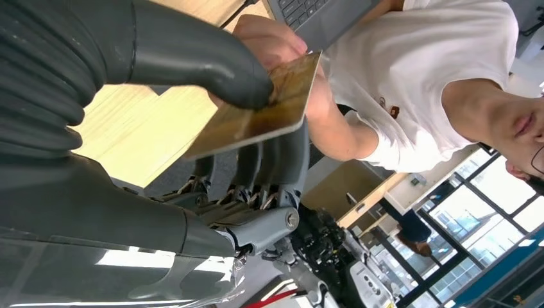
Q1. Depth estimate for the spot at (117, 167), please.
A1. Estimated at 500 mm.

